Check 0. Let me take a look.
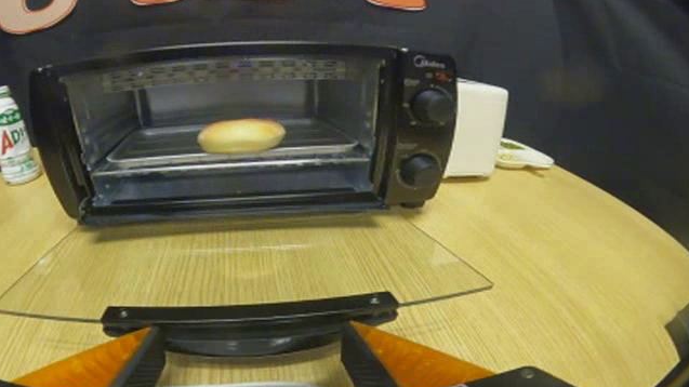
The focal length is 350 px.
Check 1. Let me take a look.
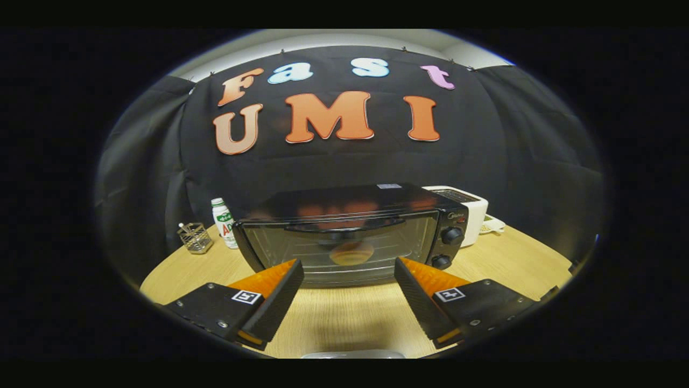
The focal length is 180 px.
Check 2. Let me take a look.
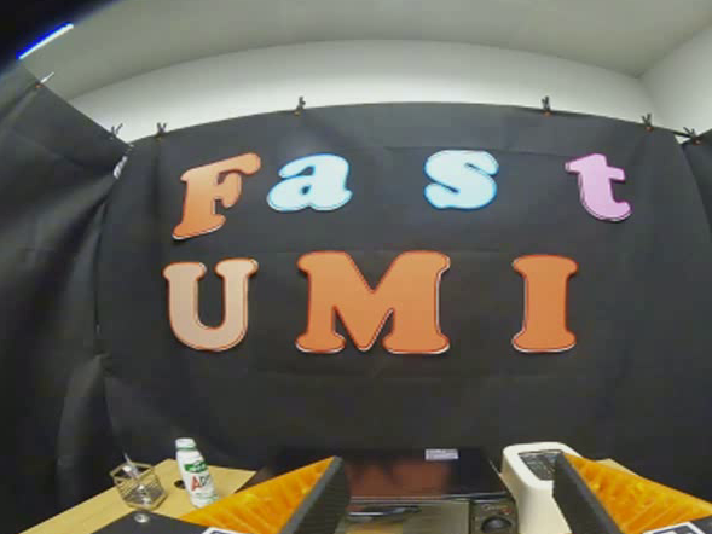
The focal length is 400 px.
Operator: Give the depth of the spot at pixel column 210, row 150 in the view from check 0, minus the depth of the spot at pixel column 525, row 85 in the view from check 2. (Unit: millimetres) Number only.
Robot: -1202
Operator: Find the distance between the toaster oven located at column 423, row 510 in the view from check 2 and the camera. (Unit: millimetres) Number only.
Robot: 436
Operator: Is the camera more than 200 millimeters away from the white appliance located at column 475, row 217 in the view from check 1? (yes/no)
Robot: yes
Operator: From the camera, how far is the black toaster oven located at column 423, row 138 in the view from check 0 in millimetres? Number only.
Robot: 276
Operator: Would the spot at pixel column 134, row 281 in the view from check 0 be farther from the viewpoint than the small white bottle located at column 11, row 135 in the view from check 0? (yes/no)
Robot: no
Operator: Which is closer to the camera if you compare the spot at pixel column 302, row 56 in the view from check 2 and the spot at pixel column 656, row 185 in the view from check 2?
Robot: spot at pixel column 656, row 185 in the view from check 2
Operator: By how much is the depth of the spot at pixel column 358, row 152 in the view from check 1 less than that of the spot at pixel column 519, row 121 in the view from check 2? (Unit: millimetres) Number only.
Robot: 348
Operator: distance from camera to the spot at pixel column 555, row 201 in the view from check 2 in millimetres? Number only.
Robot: 956
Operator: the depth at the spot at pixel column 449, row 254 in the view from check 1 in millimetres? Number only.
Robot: 231
